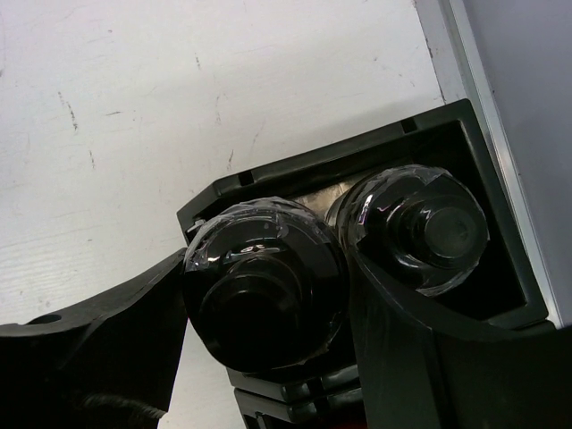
Give me the direct distance from the surface at column 63, row 150 to the surface at column 29, row 312. Use cm. Answer: 12 centimetres
is the surface at column 401, row 209 more distant from the lens than the surface at column 94, row 332
True or false? Answer: True
Distance from the surface at column 157, row 337 to the surface at column 281, row 90? Use cm. Answer: 21 centimetres
